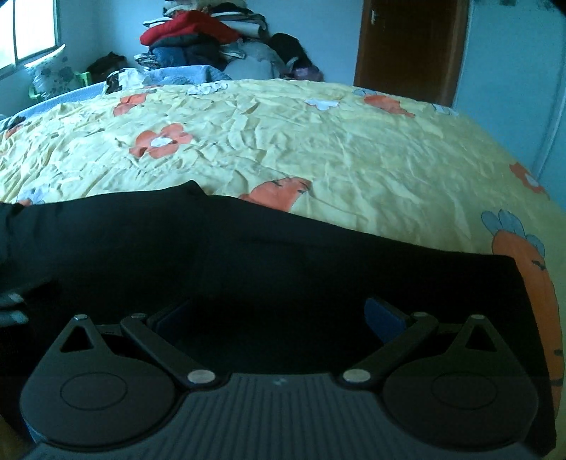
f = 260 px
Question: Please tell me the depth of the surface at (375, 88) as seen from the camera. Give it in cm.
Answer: about 201.2cm

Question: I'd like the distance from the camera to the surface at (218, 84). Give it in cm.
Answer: about 55.0cm

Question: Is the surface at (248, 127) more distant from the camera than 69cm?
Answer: no

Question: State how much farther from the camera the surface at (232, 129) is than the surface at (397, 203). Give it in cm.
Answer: about 11.4cm

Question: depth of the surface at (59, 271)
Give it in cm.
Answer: about 15.3cm

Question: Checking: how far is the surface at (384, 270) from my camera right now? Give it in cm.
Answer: about 15.9cm

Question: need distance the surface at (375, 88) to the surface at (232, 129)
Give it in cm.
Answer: about 225.7cm

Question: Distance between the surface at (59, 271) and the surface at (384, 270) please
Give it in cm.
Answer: about 24.1cm

